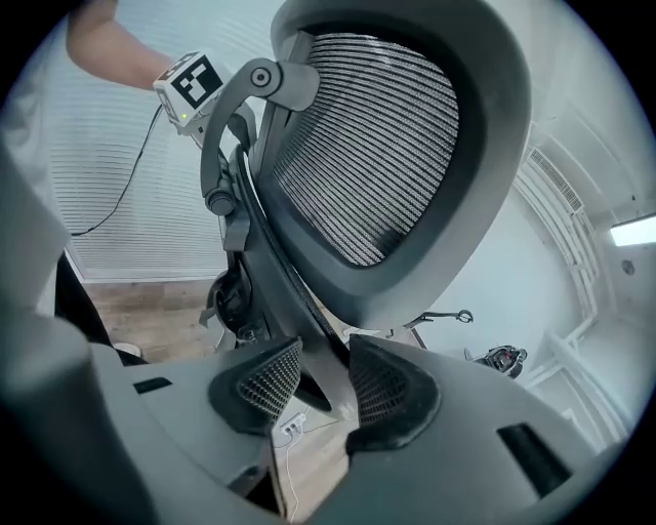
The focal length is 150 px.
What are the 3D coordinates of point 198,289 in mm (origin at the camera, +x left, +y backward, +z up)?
(866, -841, -198)

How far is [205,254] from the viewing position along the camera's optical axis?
816 mm

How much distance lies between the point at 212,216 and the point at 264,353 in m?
0.924

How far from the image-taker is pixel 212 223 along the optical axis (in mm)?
737

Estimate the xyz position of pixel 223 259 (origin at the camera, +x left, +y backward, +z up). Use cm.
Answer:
(69.1, -90.9, -0.1)

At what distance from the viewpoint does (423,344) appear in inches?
89.04

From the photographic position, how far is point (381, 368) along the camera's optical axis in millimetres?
75

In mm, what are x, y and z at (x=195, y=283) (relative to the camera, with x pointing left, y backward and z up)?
(896, -845, -159)

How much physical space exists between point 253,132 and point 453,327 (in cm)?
286.6

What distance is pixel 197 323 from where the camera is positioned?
737 millimetres

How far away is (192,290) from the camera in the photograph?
81.0 cm

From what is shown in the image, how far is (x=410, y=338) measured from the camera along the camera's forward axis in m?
2.338

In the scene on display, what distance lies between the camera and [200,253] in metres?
0.793

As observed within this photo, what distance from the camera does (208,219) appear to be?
0.716 m
